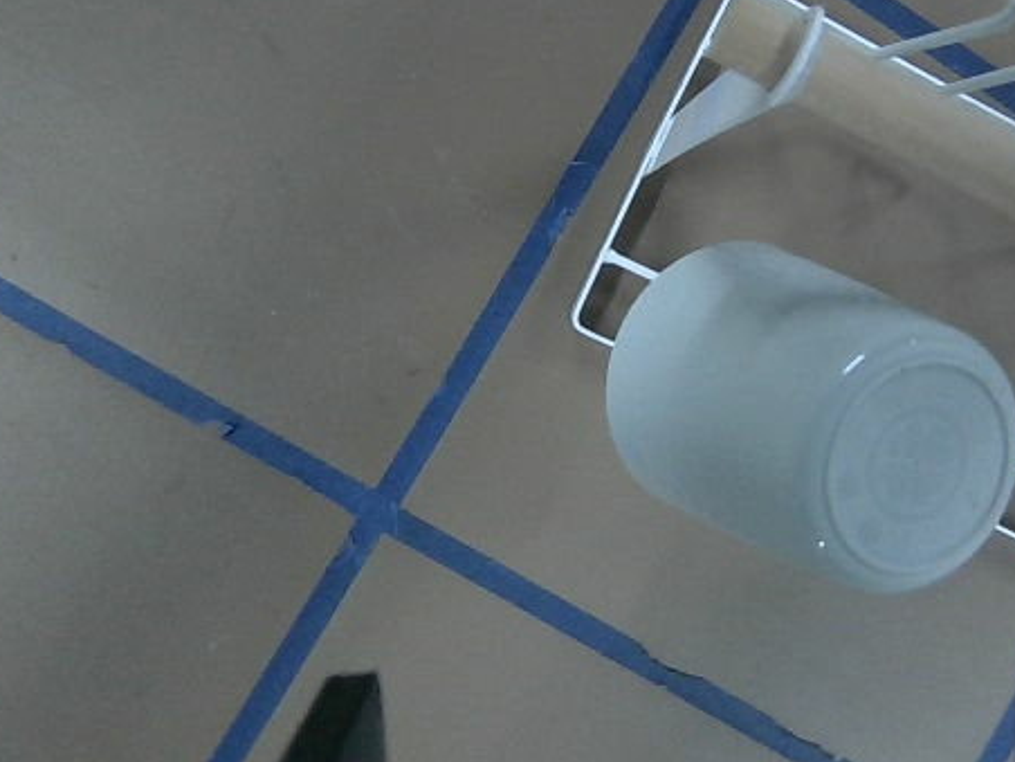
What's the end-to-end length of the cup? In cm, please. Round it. 10
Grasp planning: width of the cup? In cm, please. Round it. 6
